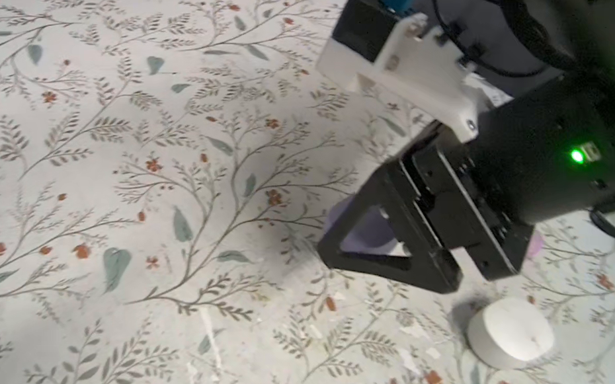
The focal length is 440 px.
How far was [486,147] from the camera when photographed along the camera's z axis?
0.808ft

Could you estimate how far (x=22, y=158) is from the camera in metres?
0.302

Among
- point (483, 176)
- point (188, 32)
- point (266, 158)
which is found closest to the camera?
point (483, 176)

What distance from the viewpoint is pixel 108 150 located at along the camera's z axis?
34.4cm

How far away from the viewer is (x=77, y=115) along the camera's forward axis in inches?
13.78

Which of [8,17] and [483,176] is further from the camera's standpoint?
[8,17]

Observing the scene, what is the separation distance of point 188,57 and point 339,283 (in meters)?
0.268

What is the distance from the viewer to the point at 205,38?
0.494m

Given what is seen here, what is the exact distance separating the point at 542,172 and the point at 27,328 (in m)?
0.281

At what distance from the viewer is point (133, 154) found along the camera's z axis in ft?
1.155

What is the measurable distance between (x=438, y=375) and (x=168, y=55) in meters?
0.359

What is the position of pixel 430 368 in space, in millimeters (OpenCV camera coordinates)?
(79, 115, 355)

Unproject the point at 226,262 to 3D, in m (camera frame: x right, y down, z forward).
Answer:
(-0.062, 0.049, 0.330)

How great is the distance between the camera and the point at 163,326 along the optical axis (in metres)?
0.281

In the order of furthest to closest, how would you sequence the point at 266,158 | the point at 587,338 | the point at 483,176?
the point at 587,338, the point at 266,158, the point at 483,176

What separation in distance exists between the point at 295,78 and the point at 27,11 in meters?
0.301

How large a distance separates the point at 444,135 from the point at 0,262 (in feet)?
0.887

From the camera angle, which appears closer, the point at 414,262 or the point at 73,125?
the point at 414,262

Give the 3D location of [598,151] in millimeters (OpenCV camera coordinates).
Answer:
(113, -17, 221)

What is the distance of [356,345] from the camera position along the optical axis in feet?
1.111

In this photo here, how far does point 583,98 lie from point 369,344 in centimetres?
19.7

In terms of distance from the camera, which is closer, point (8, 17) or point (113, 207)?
point (113, 207)

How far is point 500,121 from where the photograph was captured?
24.5 centimetres
